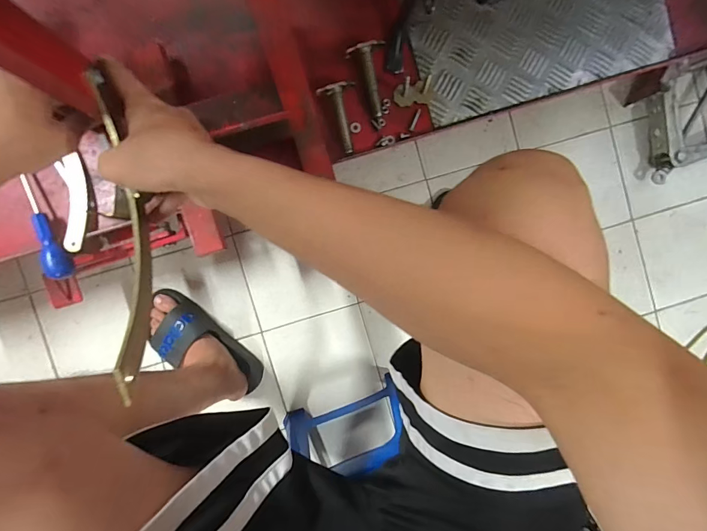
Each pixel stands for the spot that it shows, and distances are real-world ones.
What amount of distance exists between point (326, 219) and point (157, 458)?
30.5cm

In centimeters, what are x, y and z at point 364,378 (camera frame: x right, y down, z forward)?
(2.1, 22.5, 72.6)

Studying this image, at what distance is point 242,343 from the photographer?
2.357 feet

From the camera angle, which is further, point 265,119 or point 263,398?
point 263,398

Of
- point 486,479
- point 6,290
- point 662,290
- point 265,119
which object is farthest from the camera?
point 662,290

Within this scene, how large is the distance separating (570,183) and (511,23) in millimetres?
437

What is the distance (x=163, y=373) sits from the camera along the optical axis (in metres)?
0.484

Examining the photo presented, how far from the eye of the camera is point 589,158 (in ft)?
2.424

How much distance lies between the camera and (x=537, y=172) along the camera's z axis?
9.10 inches

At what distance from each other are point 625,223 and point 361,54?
2.105ft

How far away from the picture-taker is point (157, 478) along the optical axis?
1.070ft

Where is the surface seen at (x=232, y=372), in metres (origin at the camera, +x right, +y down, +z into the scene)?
(-0.212, 0.187, 0.638)

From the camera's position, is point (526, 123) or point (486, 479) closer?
point (486, 479)

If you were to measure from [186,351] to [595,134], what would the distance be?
0.893 metres

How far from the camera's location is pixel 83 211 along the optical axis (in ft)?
1.678

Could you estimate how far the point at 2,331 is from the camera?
686 mm

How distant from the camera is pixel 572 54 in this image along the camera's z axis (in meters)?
0.546

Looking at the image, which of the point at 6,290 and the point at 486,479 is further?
the point at 6,290

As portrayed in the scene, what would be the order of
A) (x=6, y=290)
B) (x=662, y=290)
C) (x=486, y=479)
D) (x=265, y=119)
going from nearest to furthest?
1. (x=486, y=479)
2. (x=265, y=119)
3. (x=6, y=290)
4. (x=662, y=290)

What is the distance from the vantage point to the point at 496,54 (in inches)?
21.16

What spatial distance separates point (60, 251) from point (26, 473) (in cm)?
36.1

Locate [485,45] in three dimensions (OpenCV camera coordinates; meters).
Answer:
(0.195, -0.323, 0.536)

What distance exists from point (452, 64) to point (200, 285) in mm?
589
